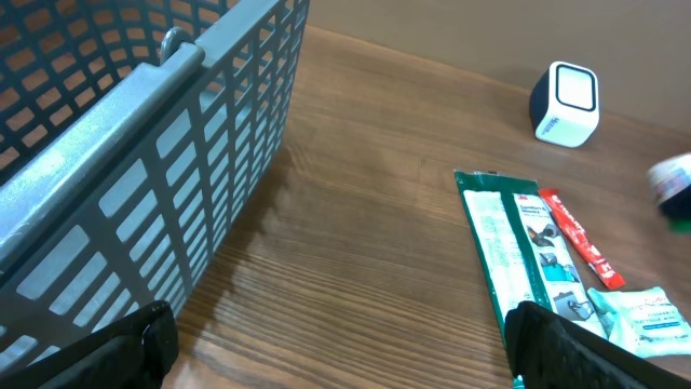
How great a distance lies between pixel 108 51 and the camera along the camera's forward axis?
1.215ft

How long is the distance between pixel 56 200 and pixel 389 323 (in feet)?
1.072

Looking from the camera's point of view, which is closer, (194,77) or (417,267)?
(194,77)

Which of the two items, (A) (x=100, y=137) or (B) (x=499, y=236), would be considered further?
(B) (x=499, y=236)

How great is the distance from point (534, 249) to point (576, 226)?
0.294 ft

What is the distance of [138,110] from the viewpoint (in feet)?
0.422

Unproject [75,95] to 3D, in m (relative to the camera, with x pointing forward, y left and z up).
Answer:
(0.330, 0.258, 0.095)

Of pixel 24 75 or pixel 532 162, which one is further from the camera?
pixel 532 162

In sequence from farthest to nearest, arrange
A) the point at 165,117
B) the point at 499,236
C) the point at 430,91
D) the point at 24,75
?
the point at 430,91
the point at 499,236
the point at 24,75
the point at 165,117

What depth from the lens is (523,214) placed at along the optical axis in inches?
18.86

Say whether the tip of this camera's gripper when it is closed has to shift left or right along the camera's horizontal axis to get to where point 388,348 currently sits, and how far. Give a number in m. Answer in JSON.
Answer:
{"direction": "right", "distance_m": 0.043}

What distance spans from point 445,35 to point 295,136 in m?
0.371

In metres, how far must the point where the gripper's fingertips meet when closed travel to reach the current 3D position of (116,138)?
0.099

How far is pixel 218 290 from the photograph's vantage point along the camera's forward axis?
1.184 feet

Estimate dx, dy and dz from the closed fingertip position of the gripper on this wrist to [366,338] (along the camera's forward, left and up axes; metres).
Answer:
(0.264, -0.021, -0.113)

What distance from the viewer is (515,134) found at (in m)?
0.602

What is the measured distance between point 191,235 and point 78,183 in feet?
0.559

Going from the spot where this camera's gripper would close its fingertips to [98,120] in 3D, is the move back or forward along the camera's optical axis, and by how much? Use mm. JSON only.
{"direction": "forward", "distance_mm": 27}

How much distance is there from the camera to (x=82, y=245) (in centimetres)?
14.8

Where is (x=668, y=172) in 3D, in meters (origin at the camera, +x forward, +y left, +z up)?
(0.427, -0.397, 0.028)

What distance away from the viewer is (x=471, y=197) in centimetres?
49.1

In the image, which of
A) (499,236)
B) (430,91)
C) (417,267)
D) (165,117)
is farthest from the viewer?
(430,91)

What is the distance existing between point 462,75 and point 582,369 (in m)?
0.693

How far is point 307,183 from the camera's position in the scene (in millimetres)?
461

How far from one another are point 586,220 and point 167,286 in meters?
0.549

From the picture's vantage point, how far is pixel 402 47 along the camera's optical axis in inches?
27.30

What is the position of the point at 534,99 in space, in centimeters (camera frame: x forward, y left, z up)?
(63.1, -34.1, 17.3)
